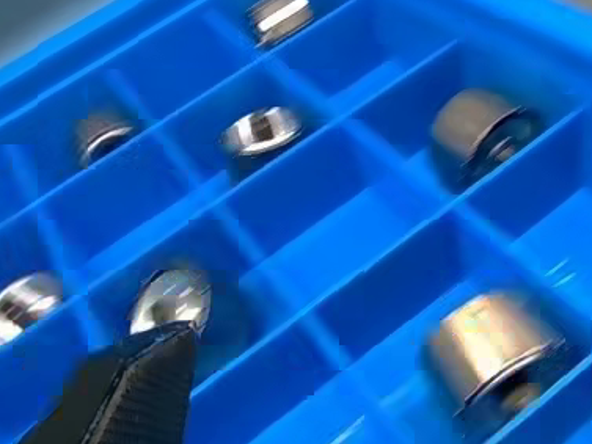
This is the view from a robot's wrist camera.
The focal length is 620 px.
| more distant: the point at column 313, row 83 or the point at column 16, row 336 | The point at column 313, row 83. |
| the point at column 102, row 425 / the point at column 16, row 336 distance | 14.0 centimeters. |
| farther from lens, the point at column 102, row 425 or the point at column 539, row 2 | The point at column 539, row 2. |
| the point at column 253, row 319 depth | 20.0 centimeters. |
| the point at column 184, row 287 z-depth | 19.4 centimeters. |
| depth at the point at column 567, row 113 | 18.4 centimeters. |
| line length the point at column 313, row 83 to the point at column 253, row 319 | 11.3 centimeters. |
